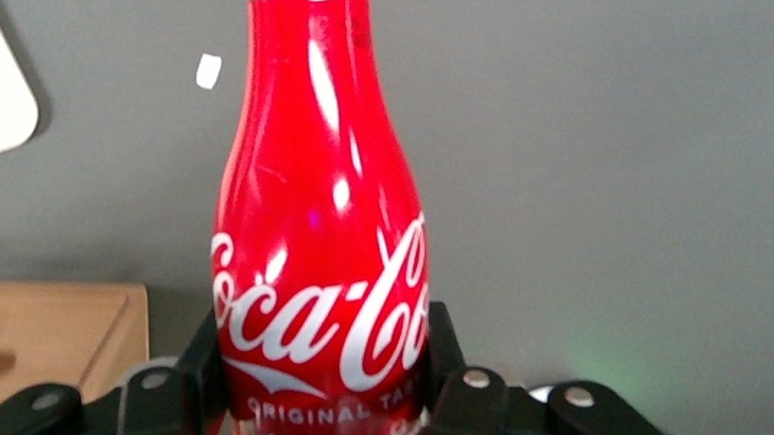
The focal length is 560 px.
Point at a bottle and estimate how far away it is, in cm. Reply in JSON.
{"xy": [319, 253], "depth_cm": 11.2}
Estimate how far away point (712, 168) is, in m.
0.59
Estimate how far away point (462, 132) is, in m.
0.55
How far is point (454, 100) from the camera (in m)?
0.54
